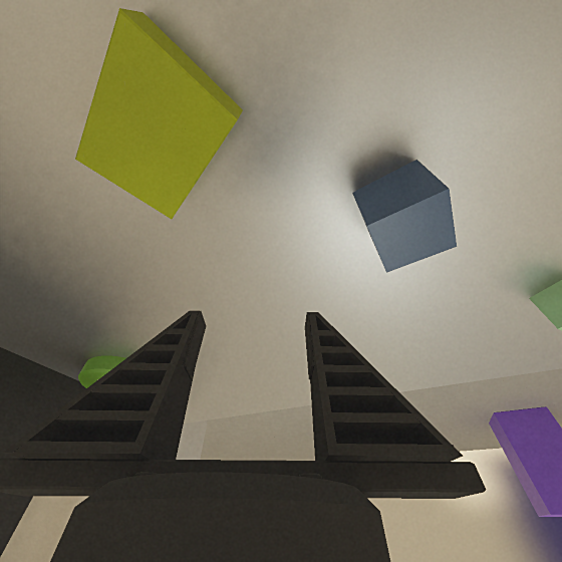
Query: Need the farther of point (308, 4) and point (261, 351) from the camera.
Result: Point (261, 351)
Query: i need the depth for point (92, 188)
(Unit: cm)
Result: 15.7 centimetres
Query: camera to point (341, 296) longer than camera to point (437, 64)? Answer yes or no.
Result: Yes
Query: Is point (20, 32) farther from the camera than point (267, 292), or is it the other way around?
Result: Point (267, 292)
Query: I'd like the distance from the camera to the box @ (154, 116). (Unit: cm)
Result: 11.1 centimetres
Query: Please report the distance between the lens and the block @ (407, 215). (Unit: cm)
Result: 12.6 centimetres
